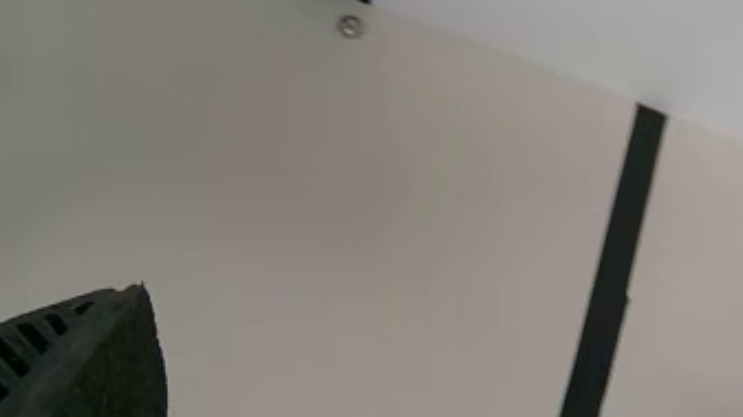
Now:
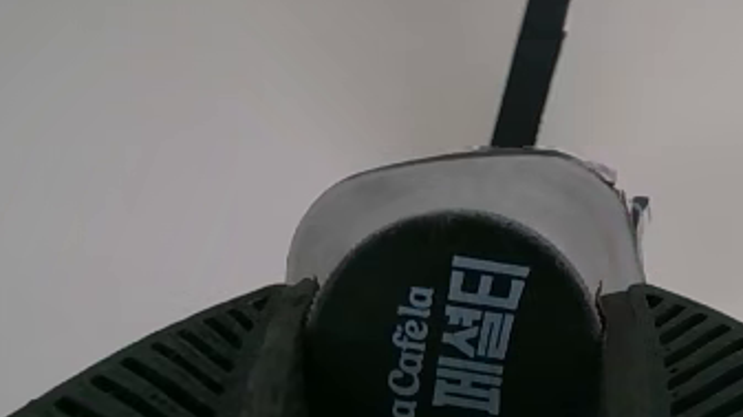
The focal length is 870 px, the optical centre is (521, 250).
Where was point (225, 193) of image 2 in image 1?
out of view
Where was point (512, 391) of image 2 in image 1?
moved
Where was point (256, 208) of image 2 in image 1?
out of view
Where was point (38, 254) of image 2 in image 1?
out of view
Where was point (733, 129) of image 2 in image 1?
out of view
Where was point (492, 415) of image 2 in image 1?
moved
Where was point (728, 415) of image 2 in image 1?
on the gripper
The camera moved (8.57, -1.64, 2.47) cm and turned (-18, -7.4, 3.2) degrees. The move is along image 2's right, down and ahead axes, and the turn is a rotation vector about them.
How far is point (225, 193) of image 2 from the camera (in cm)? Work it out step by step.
Same point in image 1: out of view, so can't triangulate
Depth: about 35.8 cm
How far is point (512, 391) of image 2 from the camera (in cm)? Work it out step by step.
Same point in image 1: it moved, so can't triangulate
Depth: about 10.8 cm
